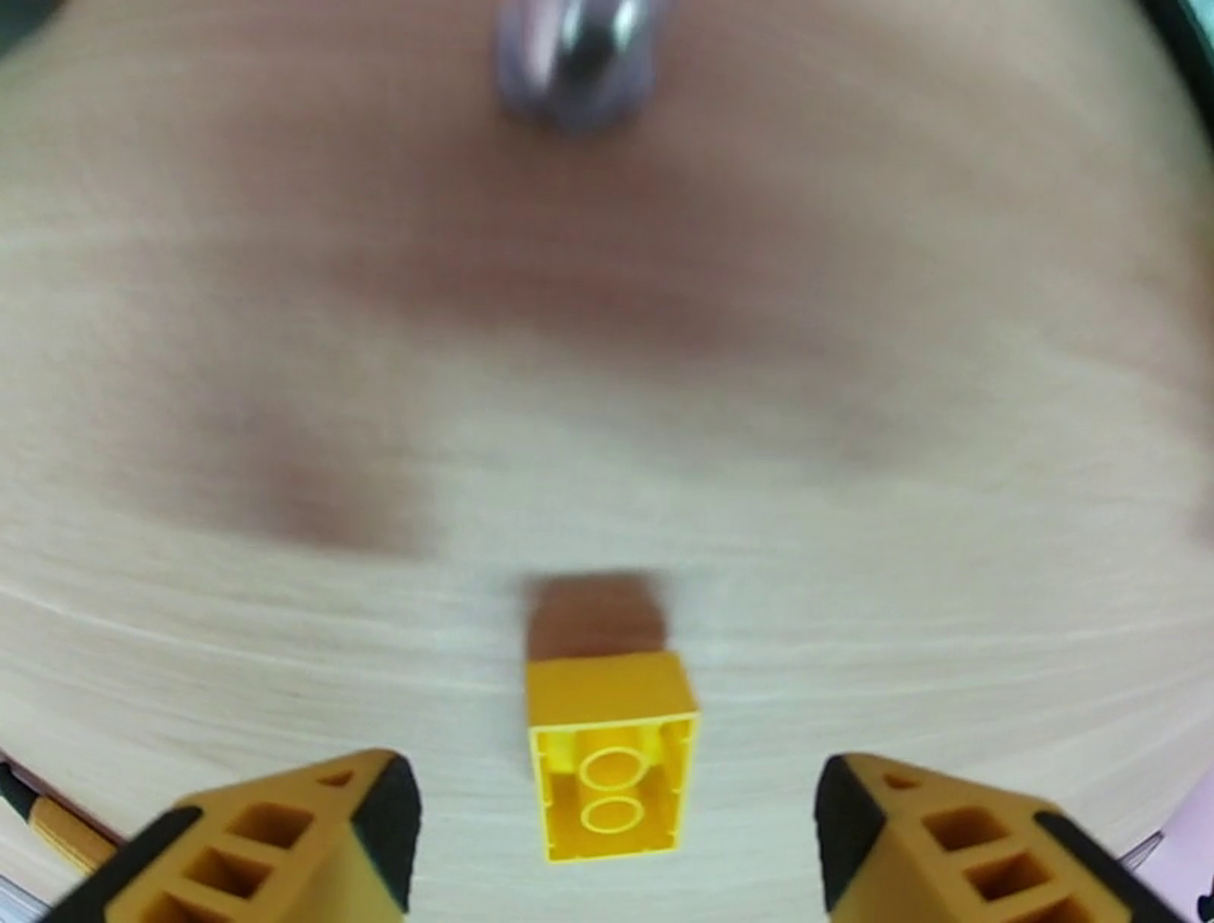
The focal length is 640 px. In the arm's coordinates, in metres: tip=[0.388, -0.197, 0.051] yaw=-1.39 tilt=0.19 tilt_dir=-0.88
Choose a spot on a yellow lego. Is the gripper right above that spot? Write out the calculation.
Yellow lego: at (613, 723)
Spot straight below the gripper: (601, 687)
Gap right in the image ≈ 0.001 m
Gap up in the image ≈ -0.004 m
Image right, in the arm's axes = (cos(yaw), sin(yaw)) = (cos(-1.39), sin(-1.39)) = (0.180, -0.984)
Image up, in the arm's axes = (-sin(yaw), cos(yaw)) = (0.984, 0.180)
Move = gap right × image right + gap up × image up = 0.001 × (0.180, -0.984) + (-0.004) × (0.984, 0.180) = (-0.004, -0.002) m
New position = tip + move = (0.388, -0.197) + (-0.004, -0.002) = (0.384, -0.199) m
Length of the move = √((-0.004)² + (-0.002)²) = 0.004 m
Lined up (within 0.02 m)? 0.004 < 0.02, so yes
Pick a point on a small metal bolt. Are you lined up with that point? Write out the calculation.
Small metal bolt: at (575, 59)
Spot straight below the gripper: (601, 687)
Gap right in the image ≈ -0.003 m
Gap up in the image ≈ 0.103 m
Image right, in the arm's axes = (cos(yaw), sin(yaw)) = (cos(-1.39), sin(-1.39)) = (0.180, -0.984)
Image up, in the arm's axes = (-sin(yaw), cos(yaw)) = (0.984, 0.180)
Move = gap right × image right + gap up × image up = -0.003 × (0.180, -0.984) + 0.103 × (0.984, 0.180) = (0.101, 0.021) m
New position = tip + move = (0.388, -0.197) + (0.101, 0.021) = (0.489, -0.176) m
Length of the move = √(0.101² + 0.021²) = 0.103 m
Lined up (within 0.02 m)? 0.103 ≥ 0.02, so no
